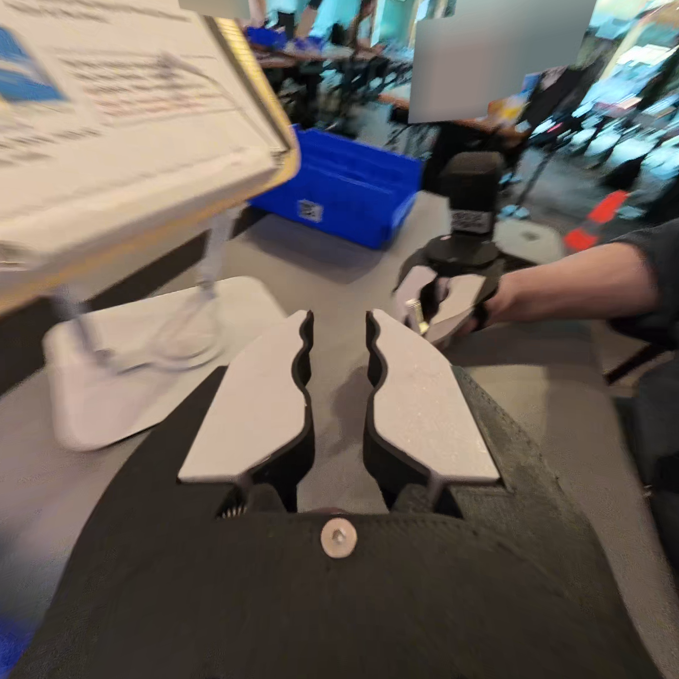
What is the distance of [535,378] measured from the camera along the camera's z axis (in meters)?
0.360

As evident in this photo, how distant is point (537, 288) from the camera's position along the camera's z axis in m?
0.351

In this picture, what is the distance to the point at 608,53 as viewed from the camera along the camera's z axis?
12.273 feet

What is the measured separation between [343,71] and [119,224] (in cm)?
501.9

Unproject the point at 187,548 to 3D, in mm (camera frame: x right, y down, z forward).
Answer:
(-25, 34, 48)

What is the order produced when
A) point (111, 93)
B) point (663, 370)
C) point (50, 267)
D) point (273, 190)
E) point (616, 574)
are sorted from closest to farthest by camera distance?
point (50, 267) → point (111, 93) → point (616, 574) → point (663, 370) → point (273, 190)

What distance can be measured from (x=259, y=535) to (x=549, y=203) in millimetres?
4115

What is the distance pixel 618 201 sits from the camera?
1209 mm

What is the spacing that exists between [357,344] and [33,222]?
281 millimetres

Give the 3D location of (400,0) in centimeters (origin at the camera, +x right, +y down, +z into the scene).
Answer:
(102.3, -570.0, 479.4)

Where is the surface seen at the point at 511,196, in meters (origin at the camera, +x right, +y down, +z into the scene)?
(1.827, -1.524, 3.042)

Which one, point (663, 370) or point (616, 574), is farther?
point (663, 370)

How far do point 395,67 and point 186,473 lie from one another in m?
6.650

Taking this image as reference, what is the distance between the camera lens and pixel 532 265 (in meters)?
0.569

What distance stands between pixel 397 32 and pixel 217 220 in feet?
23.313

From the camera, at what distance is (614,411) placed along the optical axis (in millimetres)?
344

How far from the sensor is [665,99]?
3.738 meters

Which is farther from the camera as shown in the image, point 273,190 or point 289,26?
point 289,26

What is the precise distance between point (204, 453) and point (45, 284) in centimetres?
14.4

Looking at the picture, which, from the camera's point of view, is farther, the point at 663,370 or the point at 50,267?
the point at 663,370

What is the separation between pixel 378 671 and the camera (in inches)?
1.46

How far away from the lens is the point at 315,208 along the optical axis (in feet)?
1.619

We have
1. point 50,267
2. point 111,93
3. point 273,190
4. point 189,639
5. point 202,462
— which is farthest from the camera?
point 273,190
